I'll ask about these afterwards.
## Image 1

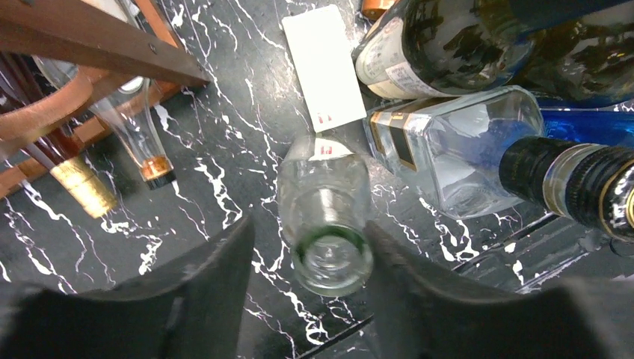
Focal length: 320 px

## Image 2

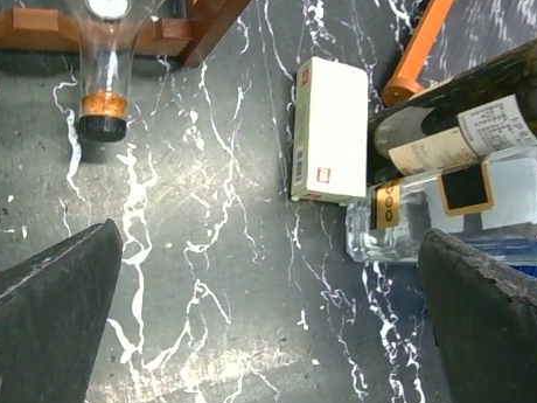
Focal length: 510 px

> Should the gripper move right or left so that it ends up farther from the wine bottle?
left
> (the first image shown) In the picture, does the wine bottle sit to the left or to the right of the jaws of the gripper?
right
